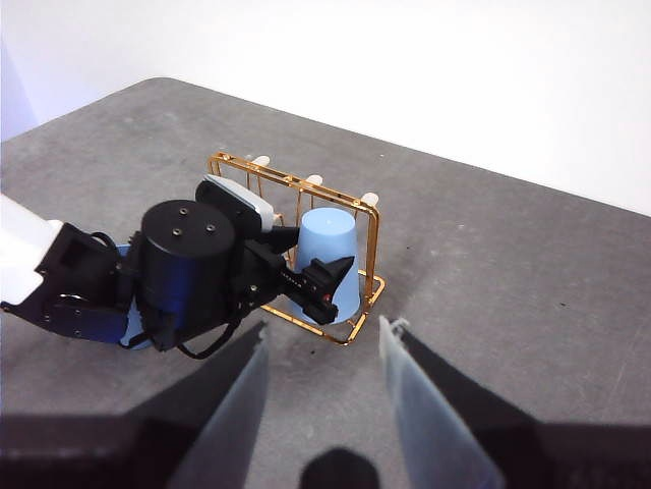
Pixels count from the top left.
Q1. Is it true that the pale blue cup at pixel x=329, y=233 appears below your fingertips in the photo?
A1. No

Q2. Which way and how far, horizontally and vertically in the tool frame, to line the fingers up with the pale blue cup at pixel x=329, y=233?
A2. Left 0.2 in; down 2.3 in

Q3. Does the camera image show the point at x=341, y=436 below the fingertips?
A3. Yes

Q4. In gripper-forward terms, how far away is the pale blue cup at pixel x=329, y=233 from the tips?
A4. 10.0 in

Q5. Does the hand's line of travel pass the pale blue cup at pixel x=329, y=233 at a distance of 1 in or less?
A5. No

